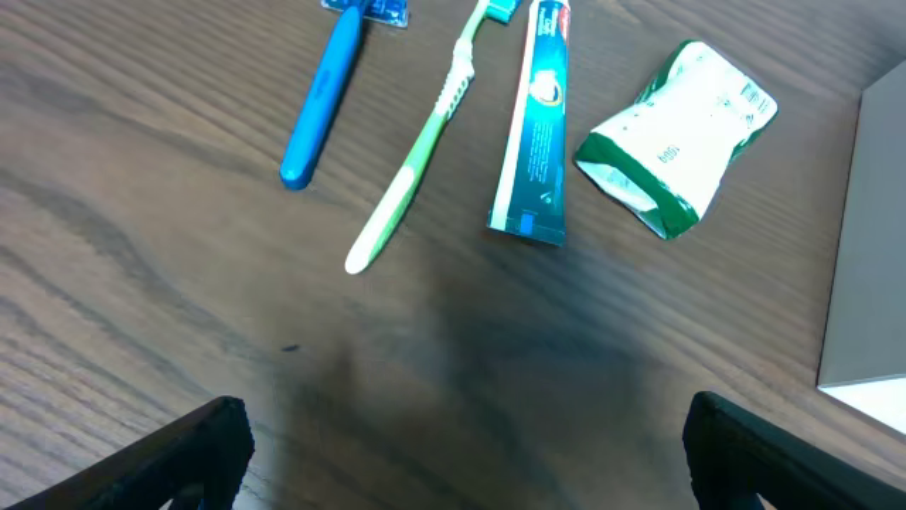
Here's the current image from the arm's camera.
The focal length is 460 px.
- Length of the straight line joining the toothpaste tube at column 527, row 211 and the green Dettol soap packet at column 656, row 155? Roughly is fine.
- around 56 mm
- Could a parallel gripper set to 99 mm close around the green Dettol soap packet at column 656, row 155?
- yep
- Say the depth of the toothpaste tube at column 527, row 211. Roughly is fine.
- around 191 mm
